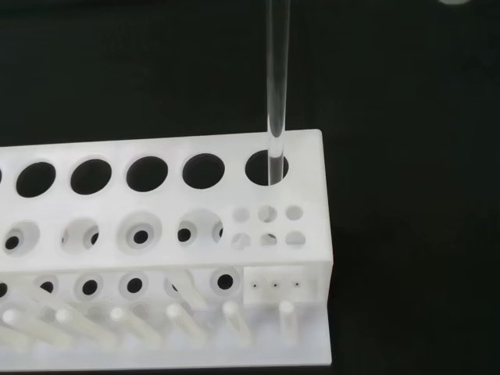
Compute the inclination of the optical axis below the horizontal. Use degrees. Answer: approx. 62°
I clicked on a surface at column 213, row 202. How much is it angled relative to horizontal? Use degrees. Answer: approx. 1°
